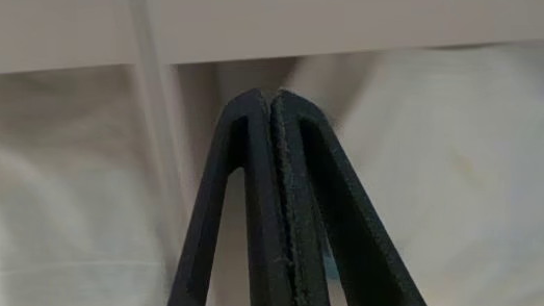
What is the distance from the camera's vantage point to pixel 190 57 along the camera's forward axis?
0.532 m

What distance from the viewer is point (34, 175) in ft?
2.436

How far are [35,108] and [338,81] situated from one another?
1.142 feet

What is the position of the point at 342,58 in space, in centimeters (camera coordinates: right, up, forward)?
(7.0, 9.8, 70.6)

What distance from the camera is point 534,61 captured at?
0.666m

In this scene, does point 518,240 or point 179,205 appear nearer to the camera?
point 179,205

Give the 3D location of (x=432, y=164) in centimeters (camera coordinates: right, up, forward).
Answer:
(16.4, -1.2, 72.6)

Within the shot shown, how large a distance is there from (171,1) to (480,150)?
1.240 ft

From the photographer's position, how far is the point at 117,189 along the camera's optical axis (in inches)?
30.12

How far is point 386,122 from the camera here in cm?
69.2

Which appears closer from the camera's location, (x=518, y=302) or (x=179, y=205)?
(x=179, y=205)

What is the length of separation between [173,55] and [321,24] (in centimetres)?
11.8

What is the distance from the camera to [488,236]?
0.767 metres

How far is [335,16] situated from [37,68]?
9.37 inches

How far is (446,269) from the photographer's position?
0.780 meters

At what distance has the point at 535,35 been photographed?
52.5cm

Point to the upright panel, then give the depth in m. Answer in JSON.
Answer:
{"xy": [160, 127], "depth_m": 0.574}
